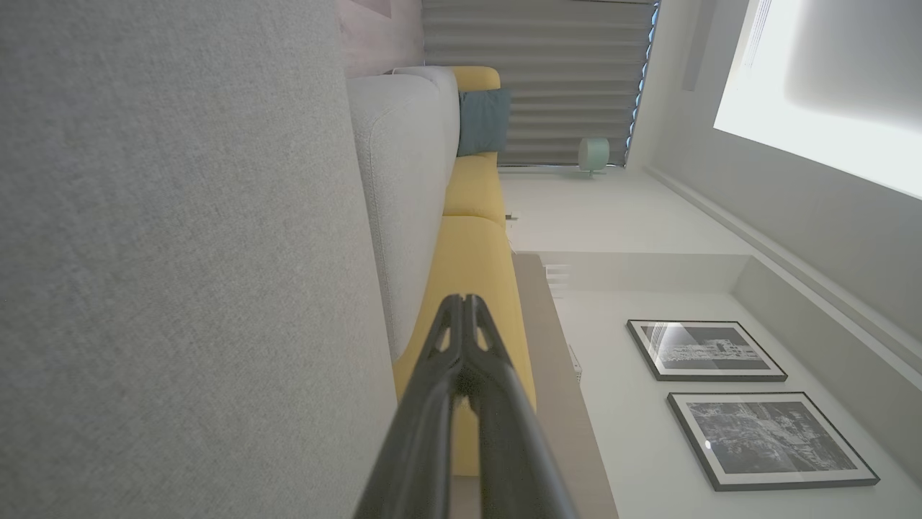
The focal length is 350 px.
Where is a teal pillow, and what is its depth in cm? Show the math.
Location: (485, 103)
Edge pixels: (483, 151), (485, 91)
Size in the image = sqrt((485 - 483)**2 + (151 - 91)**2) = 60 px
Actual size ~ 43.2 cm
Depth = focal length * actual size / size in the image = 350 * 43.2 / 60 = 252.0 cm
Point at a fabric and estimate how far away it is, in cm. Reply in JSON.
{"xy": [197, 379], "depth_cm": 16.1}
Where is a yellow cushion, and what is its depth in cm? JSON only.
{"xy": [472, 262], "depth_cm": 135.8}
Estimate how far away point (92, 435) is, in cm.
11.6
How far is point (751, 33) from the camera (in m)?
2.25
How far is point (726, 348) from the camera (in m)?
1.82
